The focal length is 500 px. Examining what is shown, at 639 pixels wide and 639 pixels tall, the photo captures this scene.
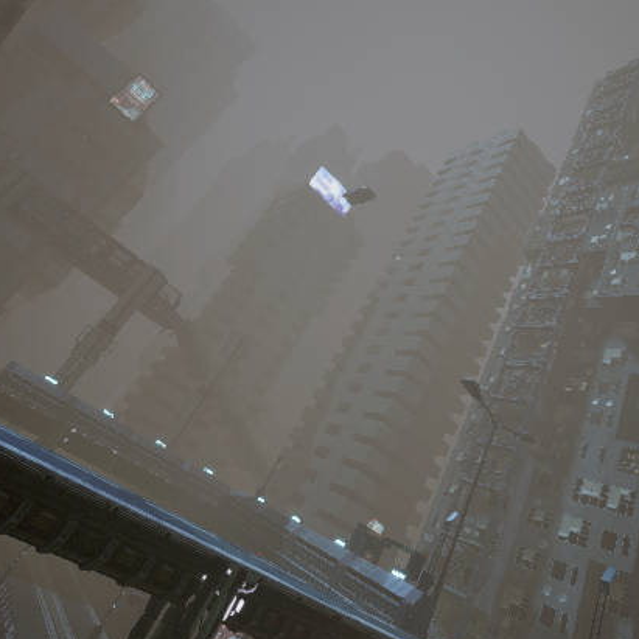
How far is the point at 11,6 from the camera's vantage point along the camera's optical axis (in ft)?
131

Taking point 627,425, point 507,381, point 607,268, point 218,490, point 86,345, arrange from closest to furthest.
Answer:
1. point 627,425
2. point 607,268
3. point 507,381
4. point 218,490
5. point 86,345

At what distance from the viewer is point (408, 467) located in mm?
63725

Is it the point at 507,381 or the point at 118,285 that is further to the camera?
the point at 118,285

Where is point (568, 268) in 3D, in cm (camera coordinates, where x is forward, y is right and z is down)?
(4920, 2626, -543)

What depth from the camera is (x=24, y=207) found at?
56.9 metres

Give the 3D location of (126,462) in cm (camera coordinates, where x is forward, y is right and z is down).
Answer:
(5028, -1722, 1268)

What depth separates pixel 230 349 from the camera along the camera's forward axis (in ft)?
220

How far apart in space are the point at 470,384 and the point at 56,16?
7725cm

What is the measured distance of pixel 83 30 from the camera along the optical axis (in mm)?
72806

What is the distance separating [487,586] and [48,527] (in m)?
33.4

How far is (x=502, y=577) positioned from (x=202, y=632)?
29219 millimetres

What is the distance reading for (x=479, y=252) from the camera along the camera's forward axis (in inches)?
2780

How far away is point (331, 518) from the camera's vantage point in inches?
2262

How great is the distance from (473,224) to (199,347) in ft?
138

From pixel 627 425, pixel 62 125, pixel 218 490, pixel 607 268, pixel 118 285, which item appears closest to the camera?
pixel 627 425

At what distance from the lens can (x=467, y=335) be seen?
68.5 metres

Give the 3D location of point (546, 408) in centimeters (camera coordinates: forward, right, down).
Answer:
(4341, 2039, 776)

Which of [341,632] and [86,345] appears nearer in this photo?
[341,632]

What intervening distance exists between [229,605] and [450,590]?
26369 mm

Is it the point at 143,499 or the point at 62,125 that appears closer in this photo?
the point at 143,499

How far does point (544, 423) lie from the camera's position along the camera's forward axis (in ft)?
142

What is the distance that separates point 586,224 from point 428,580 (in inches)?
1524
